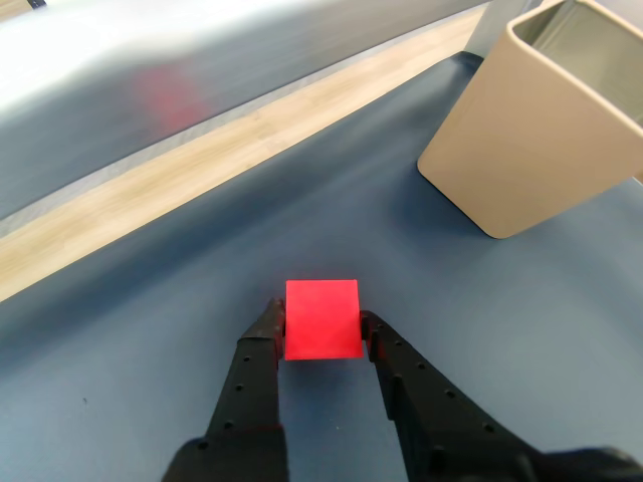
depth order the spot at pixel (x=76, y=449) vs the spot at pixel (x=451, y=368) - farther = the spot at pixel (x=451, y=368)
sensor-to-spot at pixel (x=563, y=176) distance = 17 cm
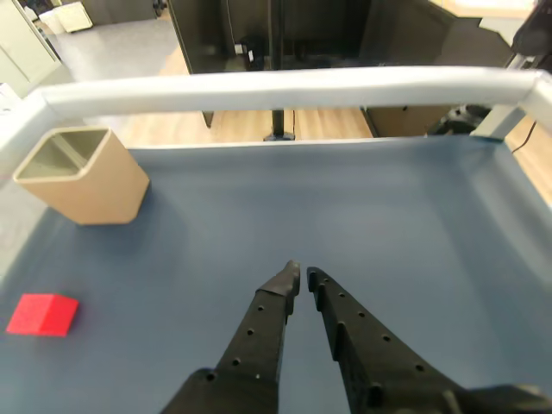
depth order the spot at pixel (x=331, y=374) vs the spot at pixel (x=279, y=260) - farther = the spot at pixel (x=279, y=260)
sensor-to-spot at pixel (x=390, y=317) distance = 40 cm
